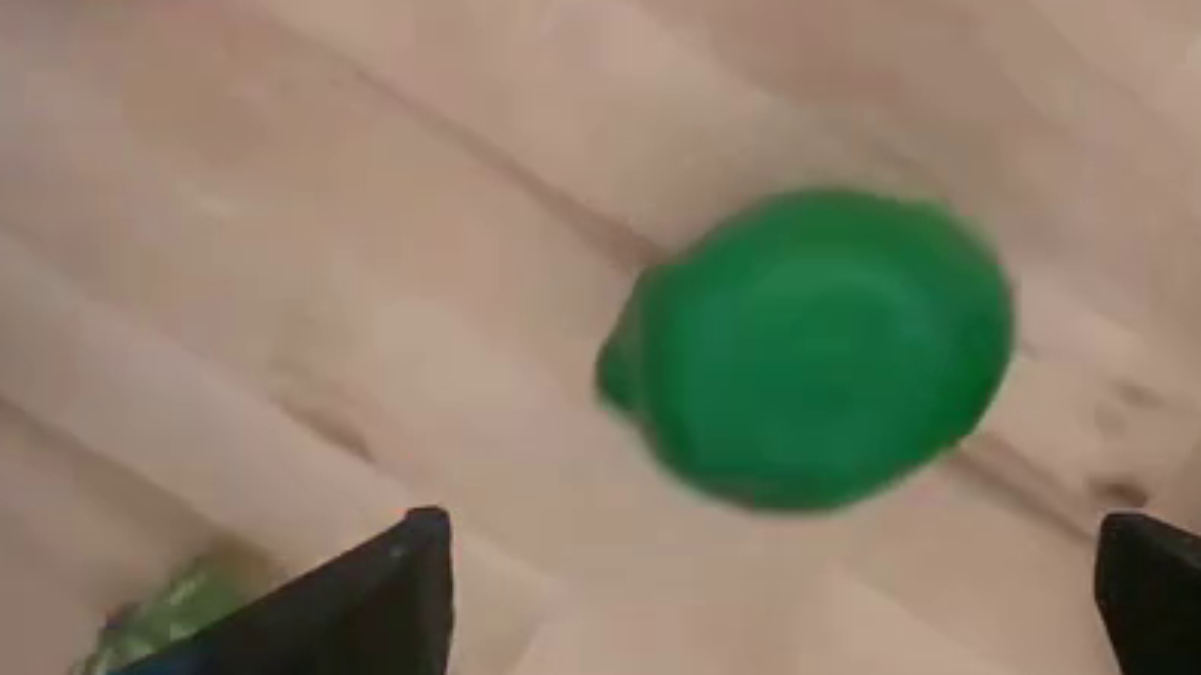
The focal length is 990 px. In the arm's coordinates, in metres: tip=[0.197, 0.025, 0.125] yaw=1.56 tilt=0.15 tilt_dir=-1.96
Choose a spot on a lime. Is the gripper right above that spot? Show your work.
Lime: at (813, 345)
Where the gripper would land: (814, 351)
Error right in the picture: about 0.000 m
Error up in the picture: about 0.001 m
Picture right, in the arm's axes = (cos(yaw), sin(yaw)) = (cos(1.56), sin(1.56)) = (0.011, 1.000)
Picture up, in the arm's axes = (-sin(yaw), cos(yaw)) = (-1.000, 0.011)
Move = error right * picture right + error up * picture up = 0.000 * (0.011, 1.000) + 0.001 * (-1.000, 0.011) = (-0.001, 0.000) m
Goal = tip + move = (0.197, 0.025) + (-0.001, 0.000) = (0.196, 0.025) m
Distance to move = sqrt((-0.001)^2 + 0.000^2) = 0.001 m
Lined up (within 0.02 m)? 0.001 < 0.02, so yes
